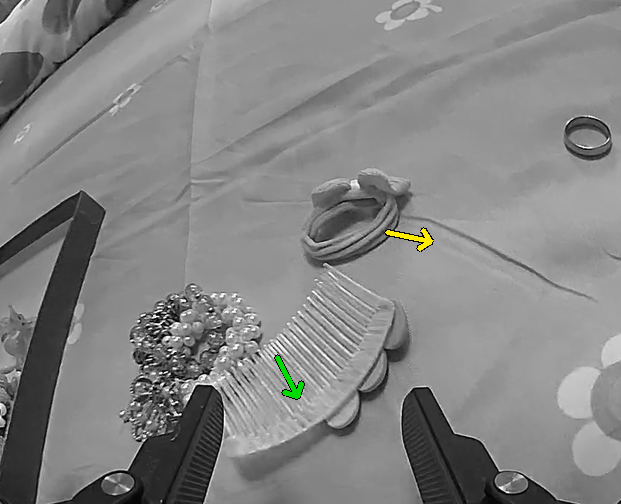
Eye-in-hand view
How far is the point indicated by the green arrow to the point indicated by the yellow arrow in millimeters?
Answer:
85 mm
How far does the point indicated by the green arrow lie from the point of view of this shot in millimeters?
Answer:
175 mm
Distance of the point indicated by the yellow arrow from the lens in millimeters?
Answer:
190 mm
